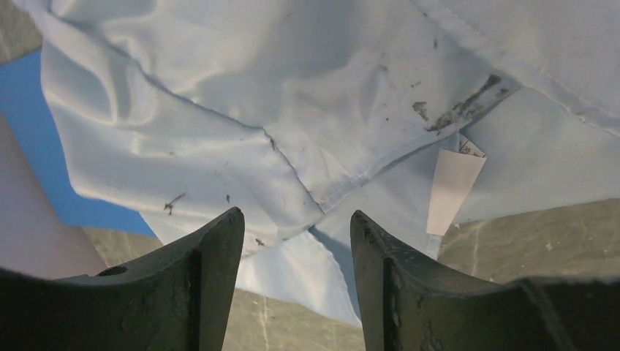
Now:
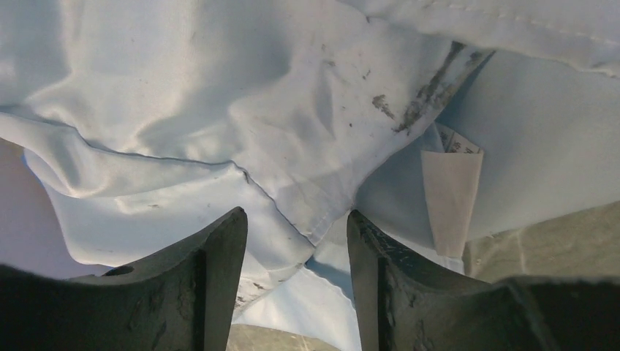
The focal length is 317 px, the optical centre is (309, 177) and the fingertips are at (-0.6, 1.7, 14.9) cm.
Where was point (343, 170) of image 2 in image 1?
[368, 153]
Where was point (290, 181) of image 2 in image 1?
[317, 155]
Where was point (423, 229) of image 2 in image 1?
[422, 206]
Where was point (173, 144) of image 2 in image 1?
[222, 99]
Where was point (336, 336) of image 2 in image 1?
[315, 299]
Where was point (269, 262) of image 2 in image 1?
[280, 220]
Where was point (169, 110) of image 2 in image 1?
[239, 71]
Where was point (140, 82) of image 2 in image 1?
[220, 38]
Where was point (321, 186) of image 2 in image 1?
[342, 164]
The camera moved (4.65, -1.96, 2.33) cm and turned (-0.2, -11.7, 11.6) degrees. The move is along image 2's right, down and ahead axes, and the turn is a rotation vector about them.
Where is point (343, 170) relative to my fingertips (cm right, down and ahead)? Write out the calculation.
Same point in image 1: (368, 153)
Lens distortion: small
Without the rotation = (368, 153) rotated by (0.2, 11.7, -11.6) degrees = (431, 132)
Parallax in x = 431 − 343 = 88 px
Pixels from centre = 431 − 309 = 122 px
Depth = (focal length × move right − pixels from centre × move ahead) ÷ parallax = (317 × 4.65 − 122 × 2.33) ÷ 88 = (1474.05 − 284.26) ÷ 88 = 1189.79 ÷ 88 = 13.5 cm
Right of the camera = (x − centre x) × depth ÷ focal length = (343 − 309) × 13.5 ÷ 317 = 1.4 cm
Down from the camera = (y − centre y) × depth ÷ focal length = (170 − 177) × 13.5 ÷ 317 = -0.3 cm
Offset = (right, down, depth) − fingertips = (1.4, -0.3, 13.5) − (-0.6, 1.7, 14.9) = (2.0, -2.0, -1.4) cm
Is that point where the fingertips would close? no
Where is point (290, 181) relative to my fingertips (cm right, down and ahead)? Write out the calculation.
Same point in image 1: (317, 155)
Lens distortion: small
Without the rotation = (317, 155) rotated by (0.2, 11.7, -11.6) degrees = (378, 145)
Parallax in x = 378 − 290 = 88 px
Pixels from centre = 378 − 309 = 69 px
Depth = (focal length × move right − pixels from centre × move ahead) ÷ parallax = (317 × 4.65 − 69 × 2.33) ÷ 88 = (1474.05 − 160.77) ÷ 88 = 1313.28 ÷ 88 = 14.9 cm
Right of the camera = (x − centre x) × depth ÷ focal length = (290 − 309) × 14.9 ÷ 317 = -0.9 cm
Down from the camera = (y − centre y) × depth ÷ focal length = (181 − 177) × 14.9 ÷ 317 = 0.2 cm
Offset = (right, down, depth) − fingertips = (-0.9, 0.2, 14.9) − (-0.6, 1.7, 14.9) = (-0.3, -1.5, 0.0) cm
Is that point where the fingertips would close? maybe
